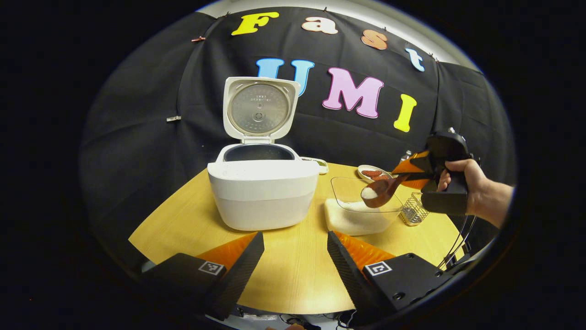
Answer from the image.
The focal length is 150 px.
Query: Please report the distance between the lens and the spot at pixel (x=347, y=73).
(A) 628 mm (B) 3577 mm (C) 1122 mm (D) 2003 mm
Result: A
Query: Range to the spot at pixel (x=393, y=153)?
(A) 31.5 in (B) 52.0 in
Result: A
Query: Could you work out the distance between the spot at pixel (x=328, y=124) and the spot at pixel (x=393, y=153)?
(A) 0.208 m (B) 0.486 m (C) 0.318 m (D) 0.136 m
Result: B
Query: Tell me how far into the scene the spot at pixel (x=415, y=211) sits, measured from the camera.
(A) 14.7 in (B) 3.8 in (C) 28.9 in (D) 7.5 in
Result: A
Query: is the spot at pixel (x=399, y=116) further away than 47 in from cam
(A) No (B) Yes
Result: A
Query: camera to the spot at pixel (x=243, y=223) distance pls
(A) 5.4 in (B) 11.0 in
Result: B
